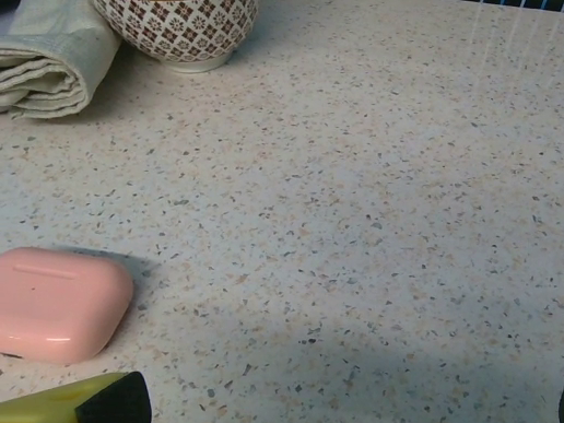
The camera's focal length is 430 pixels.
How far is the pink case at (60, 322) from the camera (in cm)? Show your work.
Real span ≈ 4.4 cm
Edges: (57, 362), (66, 252)
Span in the image = √((66 - 57)² + (362 - 252)²) = 110 px
Depth = focal length × real span / span in the image = 430 × 4.4 / 110 = 17.2 cm
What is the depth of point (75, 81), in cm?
23.2
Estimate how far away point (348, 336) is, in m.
0.18
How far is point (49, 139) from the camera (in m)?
0.25
